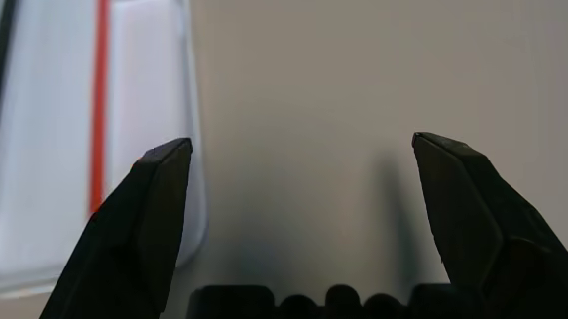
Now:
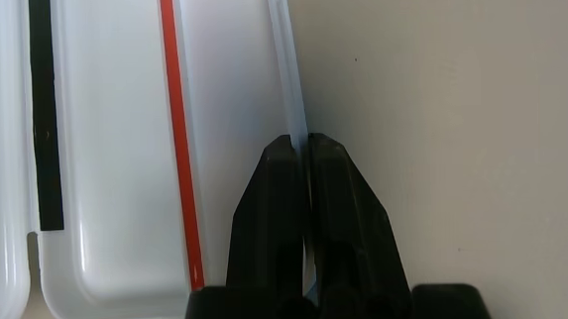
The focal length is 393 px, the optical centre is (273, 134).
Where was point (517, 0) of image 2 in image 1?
[370, 59]
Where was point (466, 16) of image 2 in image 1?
[336, 65]
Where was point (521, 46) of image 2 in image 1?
[372, 86]
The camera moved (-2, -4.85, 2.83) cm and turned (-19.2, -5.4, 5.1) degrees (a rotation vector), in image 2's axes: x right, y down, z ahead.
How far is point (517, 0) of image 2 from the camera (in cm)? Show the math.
In image 1: (370, 59)
Lens distortion: small
With the camera's turn undone = (370, 59) rotated by (19.2, 5.4, -5.1) degrees = (413, -110)
Shift in y = -110 − 0 = -110 px
Pixels from centre = -110 − 134 = -244 px
Depth = (focal length × move down − pixels from centre × move ahead) ÷ shift = (393 × (-4.85) − (-244) × 2.83) ÷ (-110) = (-1906.05 − (-690.52)) ÷ (-110) = -1215.53 ÷ (-110) = 11.1 cm
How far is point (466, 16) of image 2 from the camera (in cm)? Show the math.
In image 1: (336, 65)
Lens distortion: small
With the camera's turn undone = (336, 65) rotated by (19.2, 5.4, -5.1) degrees = (372, -97)
Shift in y = -97 − 16 = -113 px
Pixels from centre = -97 − 134 = -231 px
Depth = (focal length × move down − pixels from centre × move ahead) ÷ shift = (393 × (-4.85) − (-231) × 2.83) ÷ (-113) = (-1906.05 − (-653.73)) ÷ (-113) = -1252.32 ÷ (-113) = 11.1 cm
